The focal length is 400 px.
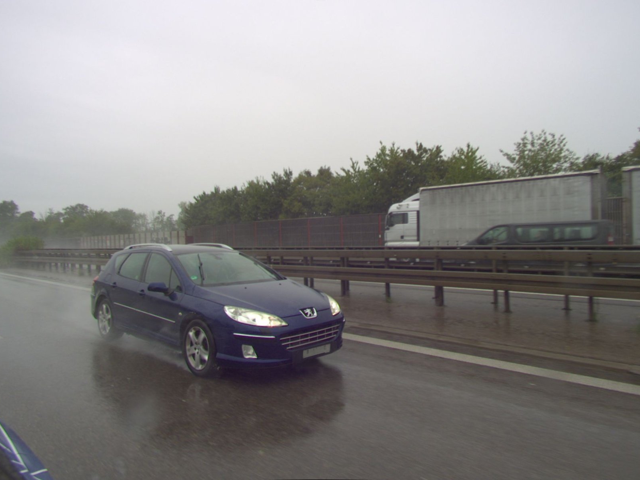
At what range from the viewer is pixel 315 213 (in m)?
40.9

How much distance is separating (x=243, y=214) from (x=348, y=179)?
15168 mm

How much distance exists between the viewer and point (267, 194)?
43774mm

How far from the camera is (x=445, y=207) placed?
19944 mm

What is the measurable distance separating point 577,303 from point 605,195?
420 inches

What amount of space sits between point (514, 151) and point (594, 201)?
14.8 metres

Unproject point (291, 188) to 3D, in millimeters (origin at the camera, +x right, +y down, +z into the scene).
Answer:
(-3225, -5640, 44690)

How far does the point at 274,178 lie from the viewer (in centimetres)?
4327

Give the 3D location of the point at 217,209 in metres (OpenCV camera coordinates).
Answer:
(-12.29, -3.56, 47.90)

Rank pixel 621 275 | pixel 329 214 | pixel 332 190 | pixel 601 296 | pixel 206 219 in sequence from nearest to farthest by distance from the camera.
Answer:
1. pixel 601 296
2. pixel 621 275
3. pixel 332 190
4. pixel 329 214
5. pixel 206 219

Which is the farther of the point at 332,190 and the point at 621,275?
the point at 332,190

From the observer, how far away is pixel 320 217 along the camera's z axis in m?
40.8

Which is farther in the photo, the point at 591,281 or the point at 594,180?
the point at 594,180

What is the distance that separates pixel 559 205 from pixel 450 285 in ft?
38.6

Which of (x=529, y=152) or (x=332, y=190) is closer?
(x=529, y=152)

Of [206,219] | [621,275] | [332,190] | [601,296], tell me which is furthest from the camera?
[206,219]

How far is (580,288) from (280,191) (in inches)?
1467

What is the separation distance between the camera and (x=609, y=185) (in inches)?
610

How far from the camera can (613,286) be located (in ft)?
20.2

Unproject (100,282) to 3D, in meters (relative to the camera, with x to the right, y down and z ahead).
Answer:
(-3.45, 0.64, 6.29)

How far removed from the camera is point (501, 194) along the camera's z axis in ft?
59.5

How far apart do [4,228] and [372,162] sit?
35.2m

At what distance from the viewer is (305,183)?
1728 inches
